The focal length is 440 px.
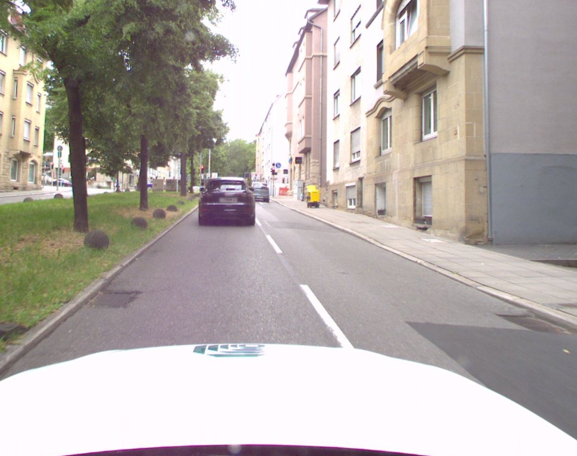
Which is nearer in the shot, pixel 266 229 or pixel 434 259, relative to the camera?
pixel 434 259

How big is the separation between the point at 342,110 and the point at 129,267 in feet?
68.6

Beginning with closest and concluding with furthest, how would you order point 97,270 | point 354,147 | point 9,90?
1. point 97,270
2. point 354,147
3. point 9,90

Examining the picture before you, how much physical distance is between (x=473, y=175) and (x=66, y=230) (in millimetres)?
10754

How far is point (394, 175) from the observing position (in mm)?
17963

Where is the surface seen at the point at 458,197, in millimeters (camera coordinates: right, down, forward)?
(4667, -933, 13250)

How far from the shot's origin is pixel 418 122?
1622 centimetres

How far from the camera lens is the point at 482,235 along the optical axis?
1303 cm

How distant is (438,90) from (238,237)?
8021mm

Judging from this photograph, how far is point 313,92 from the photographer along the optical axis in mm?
34975

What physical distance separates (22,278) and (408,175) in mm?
13859

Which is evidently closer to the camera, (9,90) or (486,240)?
(486,240)

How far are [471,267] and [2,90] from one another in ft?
120

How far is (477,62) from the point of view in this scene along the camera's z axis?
42.1ft

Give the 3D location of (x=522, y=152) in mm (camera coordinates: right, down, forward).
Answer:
(6312, -2138, 13067)

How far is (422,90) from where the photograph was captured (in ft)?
52.2

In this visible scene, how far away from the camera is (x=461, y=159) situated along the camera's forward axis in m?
13.1

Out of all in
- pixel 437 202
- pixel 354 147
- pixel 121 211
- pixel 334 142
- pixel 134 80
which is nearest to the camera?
pixel 134 80

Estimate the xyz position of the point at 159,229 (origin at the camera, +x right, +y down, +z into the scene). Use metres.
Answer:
(-3.77, 0.04, 12.38)

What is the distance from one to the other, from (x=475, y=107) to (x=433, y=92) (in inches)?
110

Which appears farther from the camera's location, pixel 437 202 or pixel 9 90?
pixel 9 90

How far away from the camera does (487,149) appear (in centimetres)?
1292

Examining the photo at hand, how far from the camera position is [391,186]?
18321 millimetres
